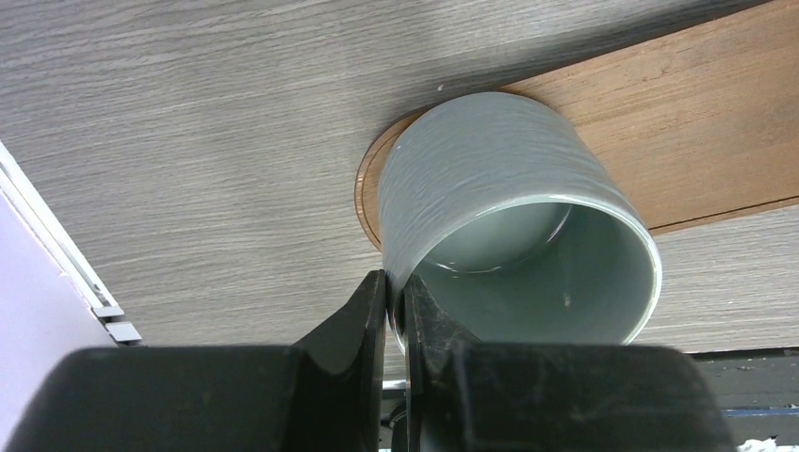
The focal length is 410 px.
What's the approach distance from the fingertips to the grey-green mug at <491, 180>? (Unit: millimeters)
6 millimeters
Looking down from my wrist, is the grey-green mug at <491, 180> off to my left?
no
